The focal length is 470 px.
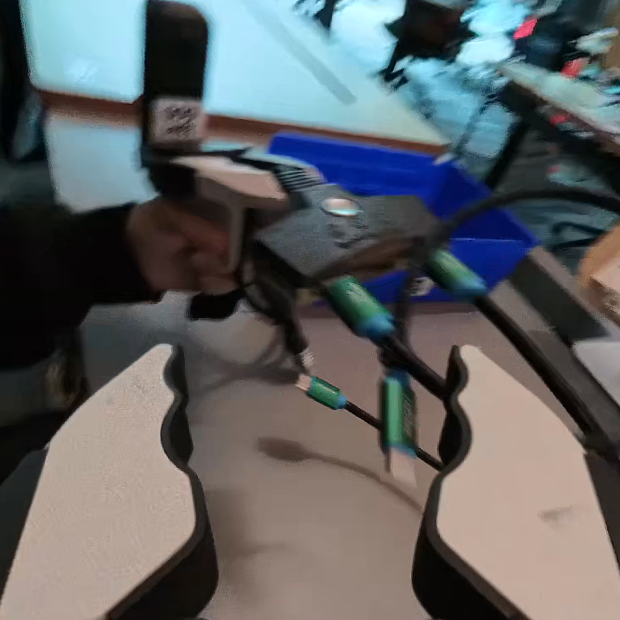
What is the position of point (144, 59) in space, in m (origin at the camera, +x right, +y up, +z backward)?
(-0.103, 0.152, -0.322)

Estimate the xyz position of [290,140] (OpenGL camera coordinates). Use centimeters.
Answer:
(-2.2, 20.0, -61.5)

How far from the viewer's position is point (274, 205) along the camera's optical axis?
25.2cm

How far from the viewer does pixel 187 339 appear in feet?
1.456

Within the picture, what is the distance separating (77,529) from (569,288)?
82.9 cm

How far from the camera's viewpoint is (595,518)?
2.78 inches

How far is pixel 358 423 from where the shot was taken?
0.420 m

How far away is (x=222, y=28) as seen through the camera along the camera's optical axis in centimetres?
123.2

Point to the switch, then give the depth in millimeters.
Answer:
(343, 234), 217 millimeters

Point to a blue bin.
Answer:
(422,191)

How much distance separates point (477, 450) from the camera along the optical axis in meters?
0.085

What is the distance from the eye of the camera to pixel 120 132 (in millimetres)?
716

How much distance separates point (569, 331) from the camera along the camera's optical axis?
2.157ft
